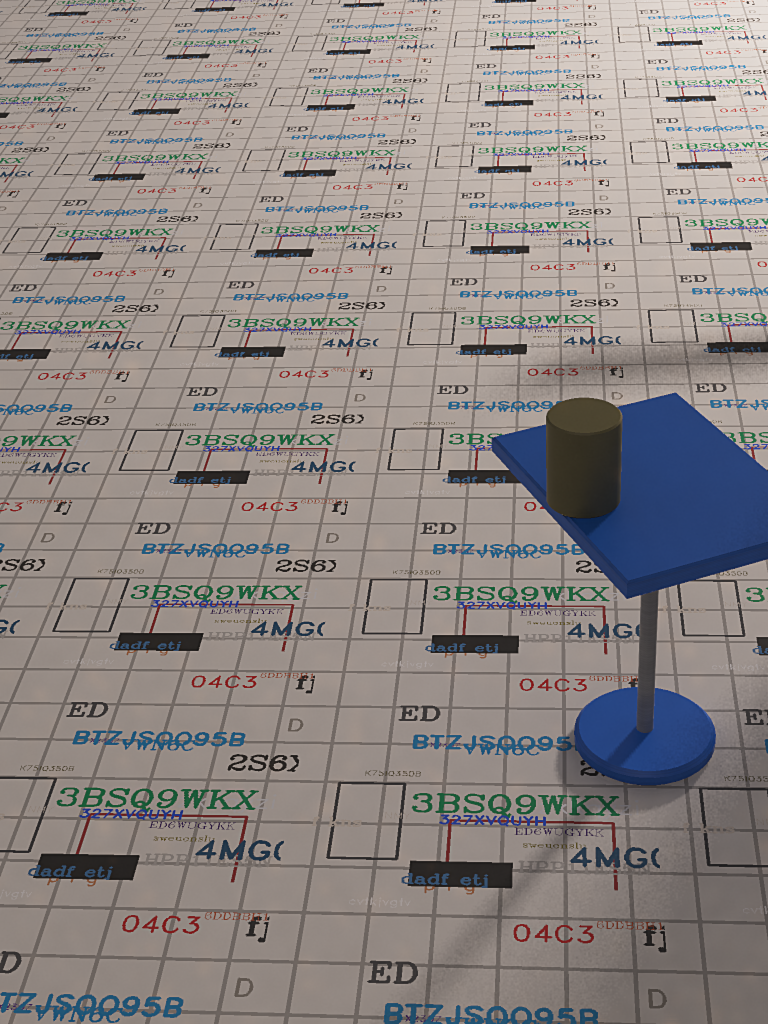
Q1. From the camera, how far is the cylinder at pixel (583, 457)? (in centimeters)
A1. ~62.7 cm

Q2. Which one's further back, the spot at (497, 241) or the spot at (592, 543)?
A2. The spot at (497, 241)

Q3. what depth is the spot at (611, 522) at
(in centimeters)
A3. ~63.9 cm

Q4. Please report the distance between the lens and the spot at (669, 727). (in centimeters)
A4. ~73.0 cm

Q5. In the actual world, the cylinder at pixel (583, 457) is how far from the spot at (592, 543)? (in centimeters)
A5. ~3.2 cm

Q6. Quick one: depth of the spot at (385, 737)? (in centimeters)
A6. ~74.6 cm

Q7. which of the spot at (689, 29) and the spot at (556, 497) does the camera see from farther away
A7. The spot at (689, 29)

